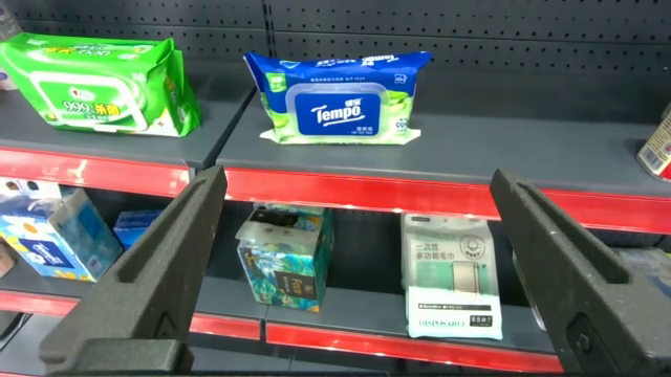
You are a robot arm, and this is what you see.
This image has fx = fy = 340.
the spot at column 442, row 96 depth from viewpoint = 53cm
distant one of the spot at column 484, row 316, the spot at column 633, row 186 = the spot at column 484, row 316
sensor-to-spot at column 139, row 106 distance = 43cm
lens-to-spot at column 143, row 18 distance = 63cm
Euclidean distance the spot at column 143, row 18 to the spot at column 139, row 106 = 31cm
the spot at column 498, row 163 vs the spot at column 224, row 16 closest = the spot at column 498, row 163
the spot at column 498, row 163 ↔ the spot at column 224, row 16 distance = 52cm
